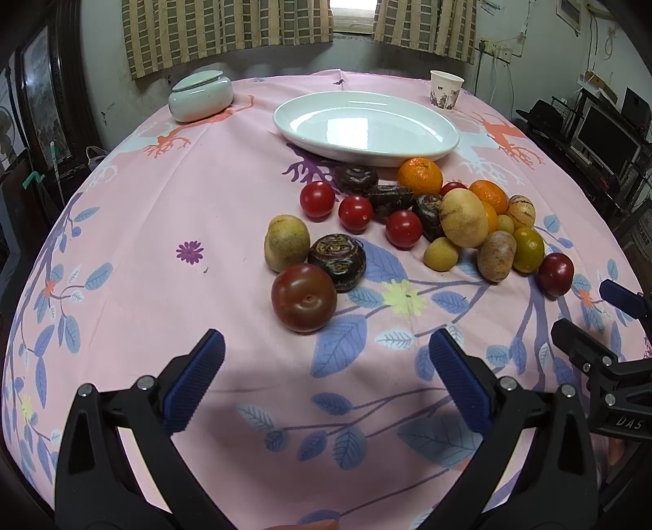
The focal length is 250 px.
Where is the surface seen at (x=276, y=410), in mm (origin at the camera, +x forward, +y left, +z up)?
(121, 28, -86)

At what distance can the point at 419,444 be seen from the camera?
10.6cm

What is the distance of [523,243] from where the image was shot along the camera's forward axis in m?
0.168

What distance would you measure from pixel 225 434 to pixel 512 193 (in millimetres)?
384

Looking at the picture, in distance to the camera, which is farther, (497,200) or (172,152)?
(172,152)

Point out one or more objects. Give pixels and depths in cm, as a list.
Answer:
- desk (163, 245): 19.5 cm

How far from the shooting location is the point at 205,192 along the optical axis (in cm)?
24.1

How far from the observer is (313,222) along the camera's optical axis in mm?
216

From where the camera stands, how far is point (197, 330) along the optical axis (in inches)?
5.92

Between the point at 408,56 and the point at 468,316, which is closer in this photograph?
the point at 468,316

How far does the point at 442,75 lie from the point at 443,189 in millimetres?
383

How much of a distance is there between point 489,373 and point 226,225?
218 mm

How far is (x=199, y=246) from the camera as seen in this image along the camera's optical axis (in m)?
0.196

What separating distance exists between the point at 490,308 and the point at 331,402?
13.4 centimetres

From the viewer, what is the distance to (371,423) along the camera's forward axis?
0.381ft

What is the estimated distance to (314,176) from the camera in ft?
0.820

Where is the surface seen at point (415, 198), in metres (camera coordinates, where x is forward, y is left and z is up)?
(0.205, -0.079, 0.053)

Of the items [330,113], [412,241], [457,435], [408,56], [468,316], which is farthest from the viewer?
[408,56]
